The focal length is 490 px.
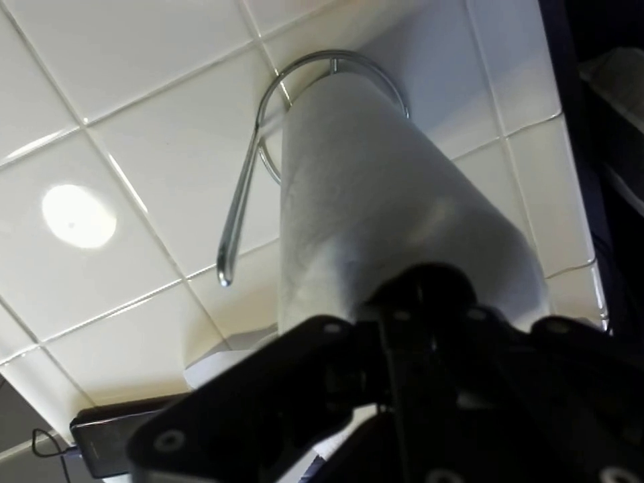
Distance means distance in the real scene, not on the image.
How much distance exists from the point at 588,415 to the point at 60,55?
1.322ft

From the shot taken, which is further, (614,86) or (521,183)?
(614,86)

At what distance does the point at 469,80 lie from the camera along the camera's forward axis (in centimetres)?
39.4

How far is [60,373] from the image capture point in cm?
47.4

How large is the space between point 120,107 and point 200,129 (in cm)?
6.2

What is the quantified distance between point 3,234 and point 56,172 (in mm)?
75

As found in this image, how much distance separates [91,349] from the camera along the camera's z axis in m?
0.468

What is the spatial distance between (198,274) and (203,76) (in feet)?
0.567

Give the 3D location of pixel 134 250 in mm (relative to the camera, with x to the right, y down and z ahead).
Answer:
(-165, 8, 432)

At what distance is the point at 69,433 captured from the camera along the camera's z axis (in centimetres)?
50.3

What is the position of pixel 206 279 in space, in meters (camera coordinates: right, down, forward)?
(-0.106, 0.035, 0.450)

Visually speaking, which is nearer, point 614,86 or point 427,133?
point 427,133

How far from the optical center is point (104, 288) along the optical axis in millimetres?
444

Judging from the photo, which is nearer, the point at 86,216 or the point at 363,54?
the point at 363,54

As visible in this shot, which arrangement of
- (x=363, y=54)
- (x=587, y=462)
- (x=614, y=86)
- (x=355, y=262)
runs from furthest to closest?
(x=614, y=86), (x=363, y=54), (x=355, y=262), (x=587, y=462)

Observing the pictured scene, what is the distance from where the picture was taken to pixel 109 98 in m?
0.378

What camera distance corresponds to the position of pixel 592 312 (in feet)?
1.643

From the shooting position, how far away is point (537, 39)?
0.387 m

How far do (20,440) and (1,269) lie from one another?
0.615 metres

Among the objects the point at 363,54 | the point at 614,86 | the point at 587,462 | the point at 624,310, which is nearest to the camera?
the point at 587,462

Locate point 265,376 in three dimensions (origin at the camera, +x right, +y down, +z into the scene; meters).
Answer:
(-0.012, 0.028, 0.102)

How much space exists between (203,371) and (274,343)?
387 mm

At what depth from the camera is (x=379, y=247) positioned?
0.491 ft
